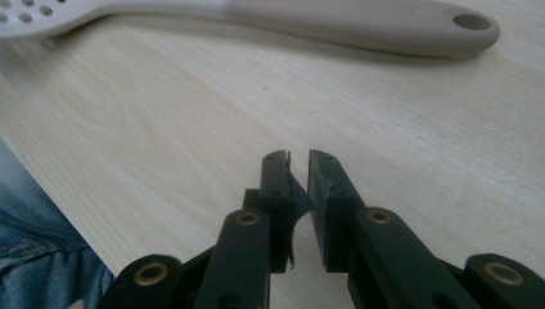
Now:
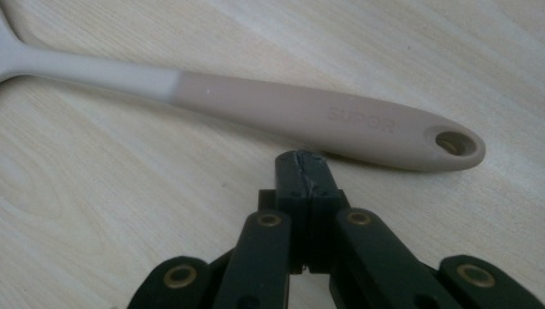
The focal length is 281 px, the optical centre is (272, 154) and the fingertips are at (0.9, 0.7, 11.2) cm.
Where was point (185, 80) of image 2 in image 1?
out of view
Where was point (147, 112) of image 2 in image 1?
[202, 38]
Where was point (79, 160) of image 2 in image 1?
[142, 79]
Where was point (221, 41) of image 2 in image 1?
out of view
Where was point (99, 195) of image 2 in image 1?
[156, 105]
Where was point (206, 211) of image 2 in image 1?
[248, 111]
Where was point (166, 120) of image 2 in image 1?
[217, 42]
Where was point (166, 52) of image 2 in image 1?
out of view
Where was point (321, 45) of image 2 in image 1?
out of view
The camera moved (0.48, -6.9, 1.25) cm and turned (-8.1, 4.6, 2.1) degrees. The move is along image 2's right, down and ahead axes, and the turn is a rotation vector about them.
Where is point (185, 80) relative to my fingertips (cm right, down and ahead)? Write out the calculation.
Match in image 1: out of view, so can't triangulate
Depth by eye: about 12.1 cm
Right of the camera = (x - centre x) * depth / focal length = (185 - 272) * 12.1 / 281 = -3.7 cm
Down from the camera = (y - centre y) * depth / focal length = (80 - 154) * 12.1 / 281 = -3.2 cm
Offset = (right, down, depth) - fingertips = (-3.7, -3.2, 12.1) - (0.9, 0.7, 11.2) = (-4.6, -3.9, 0.9) cm
Between the fingers? no
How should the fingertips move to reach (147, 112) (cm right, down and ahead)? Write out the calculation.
Match in image 1: (202, 38)
Lens distortion: small
Corrected for the turn = (202, 38) rotated by (8.1, -4.6, -2.1) degrees = (166, -12)
Parallax in y = -12 - 112 = -124 px
Pixels from centre = -12 - 154 = -166 px
Depth = (focal length * move down - pixels from centre * move ahead) / parallax = (281 * (-6.9) - (-166) * 1.25) / (-124) = (-1938.9 - (-207.5)) / (-124) = -1731.4 / (-124) = 14.0 cm
Right of the camera = (x - centre x) * depth / focal length = (147 - 272) * 14.0 / 281 = -6.2 cm
Down from the camera = (y - centre y) * depth / focal length = (112 - 154) * 14.0 / 281 = -2.1 cm
Offset = (right, down, depth) - fingertips = (-6.2, -2.1, 14.0) - (0.9, 0.7, 11.2) = (-7.1, -2.8, 2.8) cm
Between the fingers? no
